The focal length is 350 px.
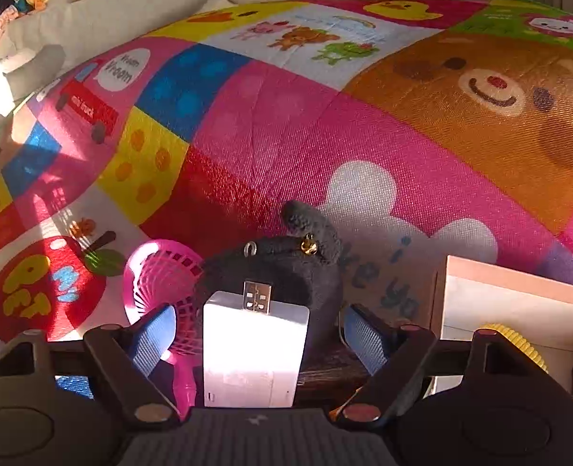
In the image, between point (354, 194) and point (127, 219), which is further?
point (127, 219)

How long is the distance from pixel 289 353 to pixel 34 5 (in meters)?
1.630

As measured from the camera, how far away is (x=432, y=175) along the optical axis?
22.2cm

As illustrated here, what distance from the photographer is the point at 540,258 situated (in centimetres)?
20.4

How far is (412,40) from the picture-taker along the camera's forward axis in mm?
288

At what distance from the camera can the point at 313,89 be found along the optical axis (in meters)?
0.252

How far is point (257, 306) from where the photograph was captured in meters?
0.156

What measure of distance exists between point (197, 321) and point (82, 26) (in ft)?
3.797

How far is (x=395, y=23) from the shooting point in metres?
0.350

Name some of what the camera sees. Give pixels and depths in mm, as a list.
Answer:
- pink fan (163,279): 200 mm
- USB plug (255,346): 159 mm
- black plush (276,266): 184 mm
- pale box (528,309): 181 mm
- bright patchwork play mat (348,133): 239 mm

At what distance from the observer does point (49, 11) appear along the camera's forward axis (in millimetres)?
890

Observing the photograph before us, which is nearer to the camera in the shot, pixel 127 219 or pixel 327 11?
pixel 127 219

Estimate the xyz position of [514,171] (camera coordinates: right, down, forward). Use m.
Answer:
(0.156, -0.040, 0.202)

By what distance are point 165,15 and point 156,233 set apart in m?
0.761

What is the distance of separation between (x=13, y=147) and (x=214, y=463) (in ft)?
1.850

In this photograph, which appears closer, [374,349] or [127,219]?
[374,349]

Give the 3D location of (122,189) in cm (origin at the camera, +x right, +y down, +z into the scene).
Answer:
(-16.8, -4.5, 33.4)

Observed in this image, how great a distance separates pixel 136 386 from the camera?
0.063m
